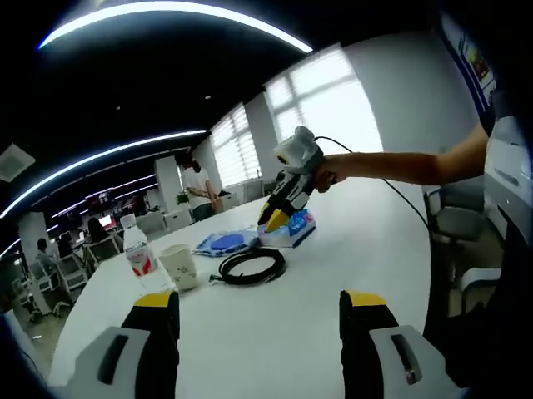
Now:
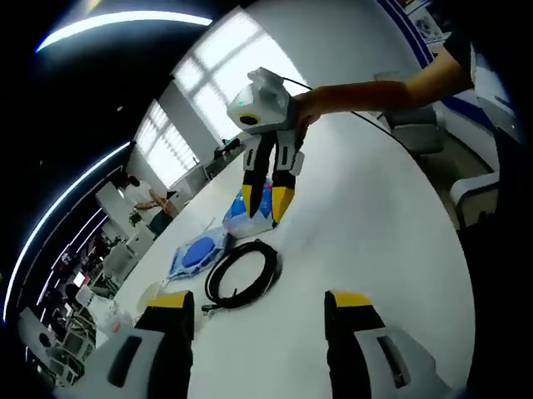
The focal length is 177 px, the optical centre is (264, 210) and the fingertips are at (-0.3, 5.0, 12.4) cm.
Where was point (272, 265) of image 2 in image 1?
[276, 268]
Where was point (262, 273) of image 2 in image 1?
[266, 270]
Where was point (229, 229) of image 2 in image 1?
[259, 235]
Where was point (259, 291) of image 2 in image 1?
[259, 279]
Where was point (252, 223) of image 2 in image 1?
[275, 236]
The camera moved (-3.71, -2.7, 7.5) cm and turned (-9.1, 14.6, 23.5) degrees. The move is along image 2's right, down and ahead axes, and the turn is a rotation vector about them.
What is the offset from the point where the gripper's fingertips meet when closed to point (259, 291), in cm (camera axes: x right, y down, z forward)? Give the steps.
Same point in image 1: (259, 279)
Lens distortion: small
With the camera's turn undone = (259, 279) rotated by (9.1, -14.6, -23.5) degrees = (237, 255)
Parallax in y = 255 - 291 = -36 px
Pixels from centre = 255 - 210 = 45 px
Depth = (focal length * move down - pixels from centre * move ahead) / parallax = (177 * (-2.7) - 45 * 7.5) / (-36) = (-477.9 - 337.5) / (-36) = -815.4 / (-36) = 22.6 cm
Right of the camera ≈ -0.6 cm
Down from the camera ≈ 11.2 cm
Offset = (right, down, depth) - fingertips = (-0.6, 11.2, 22.6) - (-0.3, 5.0, 12.4) = (-0.3, 6.2, 10.2) cm
Between the fingers? no
